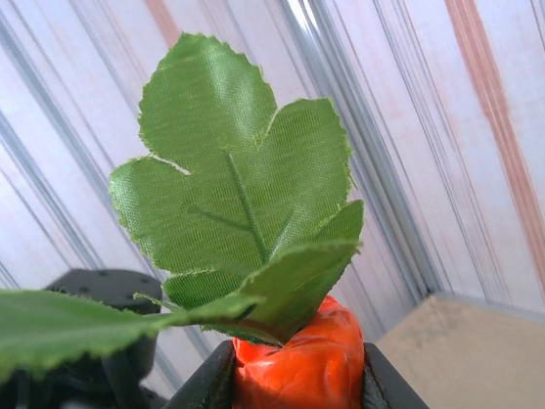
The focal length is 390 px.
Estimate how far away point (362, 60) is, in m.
0.70
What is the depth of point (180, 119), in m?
0.07
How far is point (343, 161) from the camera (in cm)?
7.5
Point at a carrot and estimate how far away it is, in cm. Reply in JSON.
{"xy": [297, 400], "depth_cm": 7.8}
